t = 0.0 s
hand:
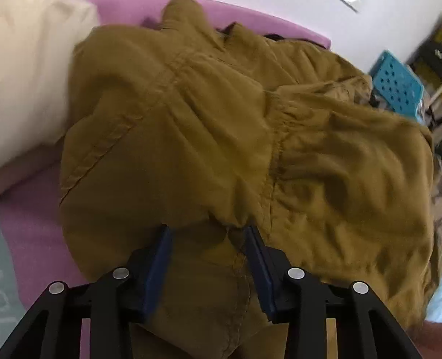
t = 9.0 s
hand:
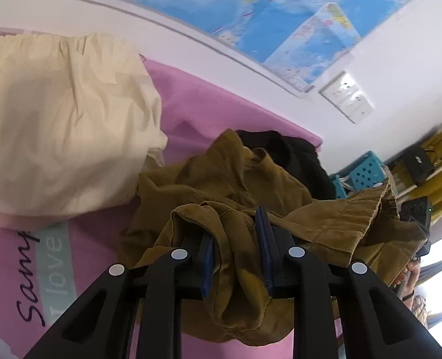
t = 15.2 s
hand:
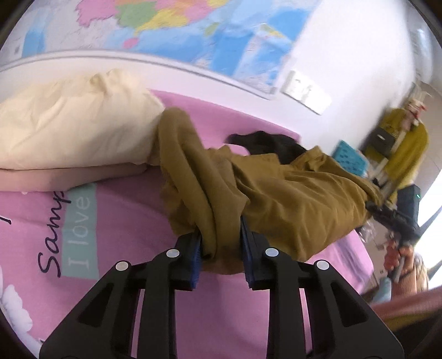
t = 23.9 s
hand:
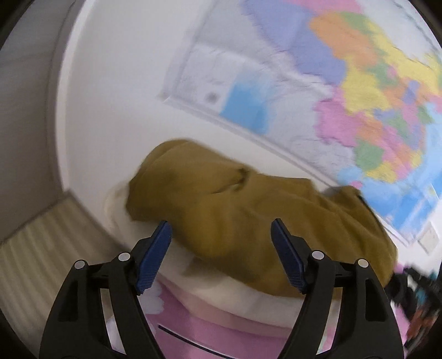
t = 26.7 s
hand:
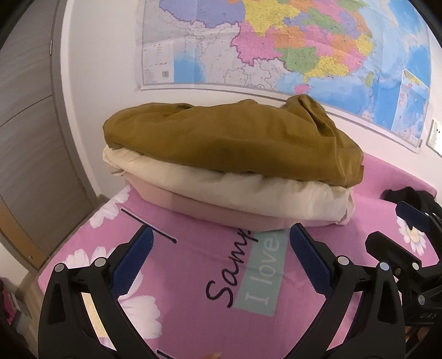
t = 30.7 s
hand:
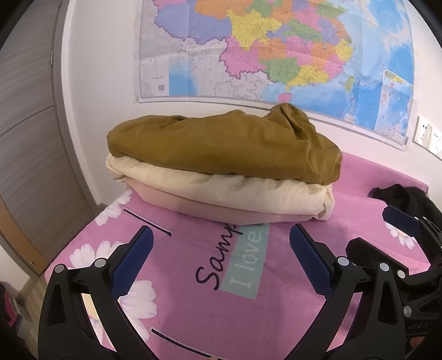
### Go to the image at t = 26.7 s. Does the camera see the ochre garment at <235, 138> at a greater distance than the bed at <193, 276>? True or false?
true

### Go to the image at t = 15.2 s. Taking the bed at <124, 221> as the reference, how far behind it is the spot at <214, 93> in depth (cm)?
Depth difference is 24.1 cm.

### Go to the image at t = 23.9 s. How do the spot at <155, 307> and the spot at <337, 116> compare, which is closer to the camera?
That would be the spot at <155, 307>.

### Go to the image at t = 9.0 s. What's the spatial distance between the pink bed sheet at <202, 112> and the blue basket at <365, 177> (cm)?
Best guess: 79.0 cm.

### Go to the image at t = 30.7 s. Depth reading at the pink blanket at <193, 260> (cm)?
21.0 cm.

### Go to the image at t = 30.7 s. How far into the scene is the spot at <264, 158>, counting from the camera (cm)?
Somewhere near 23.3 cm.

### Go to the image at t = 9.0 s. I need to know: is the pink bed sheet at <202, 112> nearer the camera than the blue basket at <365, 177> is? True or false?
true

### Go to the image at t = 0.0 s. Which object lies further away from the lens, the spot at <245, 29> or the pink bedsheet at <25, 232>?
The more distant is the spot at <245, 29>.

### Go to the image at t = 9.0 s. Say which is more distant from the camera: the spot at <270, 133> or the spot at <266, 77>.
The farther one is the spot at <270, 133>.

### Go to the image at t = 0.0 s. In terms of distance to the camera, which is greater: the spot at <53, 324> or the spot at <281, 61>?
That would be the spot at <281, 61>.

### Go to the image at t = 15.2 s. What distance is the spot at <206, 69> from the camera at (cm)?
Close to 37.3 cm.

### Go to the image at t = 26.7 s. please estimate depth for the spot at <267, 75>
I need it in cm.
33.6 cm or so.

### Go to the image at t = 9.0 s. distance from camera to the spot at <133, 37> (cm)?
I'd estimate 25.1 cm.

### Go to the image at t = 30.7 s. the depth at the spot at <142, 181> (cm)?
It's about 27.5 cm away.

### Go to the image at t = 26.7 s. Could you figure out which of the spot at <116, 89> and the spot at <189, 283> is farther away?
The spot at <116, 89>, it's more distant.

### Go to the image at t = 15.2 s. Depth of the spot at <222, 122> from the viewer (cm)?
48.9 cm from the camera.

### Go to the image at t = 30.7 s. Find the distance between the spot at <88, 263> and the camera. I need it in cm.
Roughly 17.6 cm.

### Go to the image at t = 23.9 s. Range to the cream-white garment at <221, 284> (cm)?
15.3 cm, roughly.

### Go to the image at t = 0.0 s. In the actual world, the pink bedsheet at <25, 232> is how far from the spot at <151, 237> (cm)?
It's about 10.3 cm.

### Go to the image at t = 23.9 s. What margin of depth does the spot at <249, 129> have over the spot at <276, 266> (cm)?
20.4 cm more distance.

